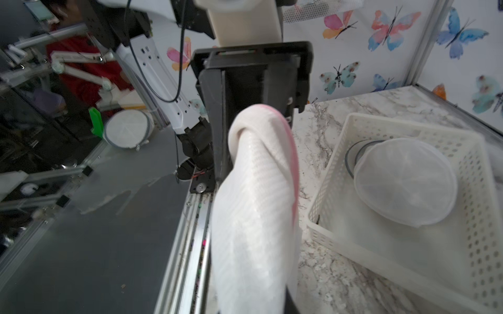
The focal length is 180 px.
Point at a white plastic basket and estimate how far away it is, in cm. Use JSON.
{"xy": [442, 259], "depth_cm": 29.6}
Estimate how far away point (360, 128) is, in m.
0.483
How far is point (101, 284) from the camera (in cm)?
37.9
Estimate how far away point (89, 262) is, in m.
0.417
